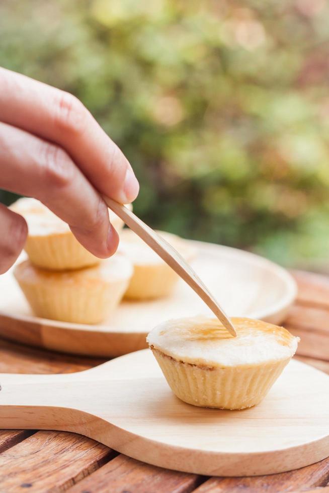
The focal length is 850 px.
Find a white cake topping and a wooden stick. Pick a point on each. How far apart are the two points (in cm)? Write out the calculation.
White cake topping: at (221, 343), depth ≈ 33.3 cm
Wooden stick: at (171, 259), depth ≈ 32.8 cm
Gap across the image ≈ 3.8 cm
Depth gap = 33.3 - 32.8 = 0.5 cm
Straight-line distance = sqrt(gap across the image^2 + depth gap^2) = sqrt(3.8^2 + 0.5^2) = 3.8 cm
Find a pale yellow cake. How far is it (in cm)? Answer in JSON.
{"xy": [221, 360], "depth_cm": 32.4}
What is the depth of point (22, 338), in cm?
42.7
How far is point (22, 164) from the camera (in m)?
0.29
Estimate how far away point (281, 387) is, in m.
0.36
